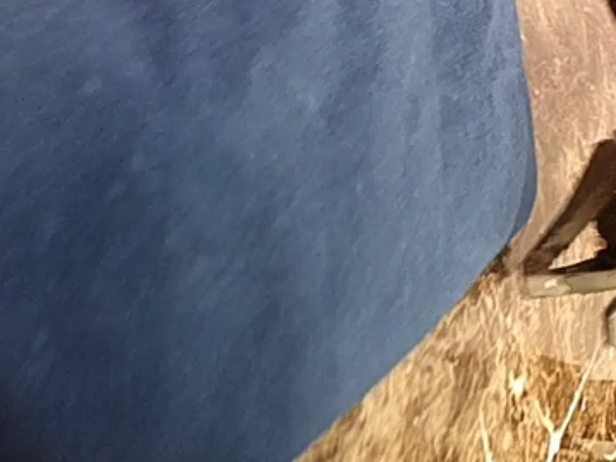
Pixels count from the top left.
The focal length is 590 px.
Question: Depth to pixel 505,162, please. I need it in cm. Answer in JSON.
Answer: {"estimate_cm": 18.3}

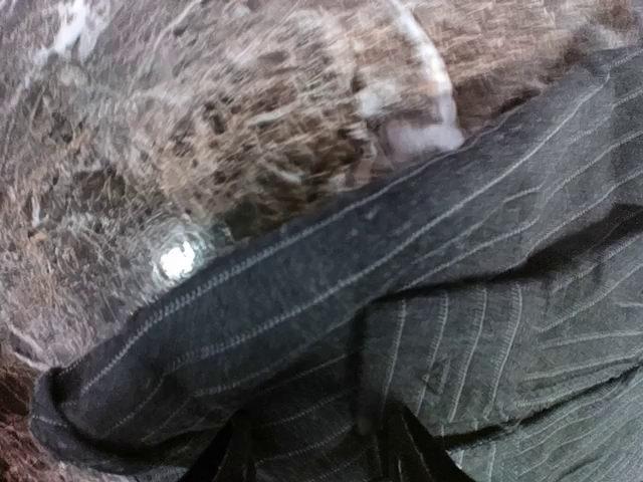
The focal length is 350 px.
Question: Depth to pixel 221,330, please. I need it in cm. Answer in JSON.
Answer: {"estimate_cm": 8.3}

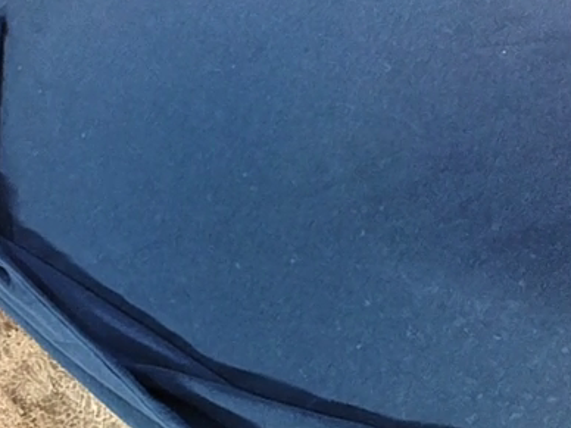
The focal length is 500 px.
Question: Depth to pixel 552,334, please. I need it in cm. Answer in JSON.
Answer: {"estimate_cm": 16.8}

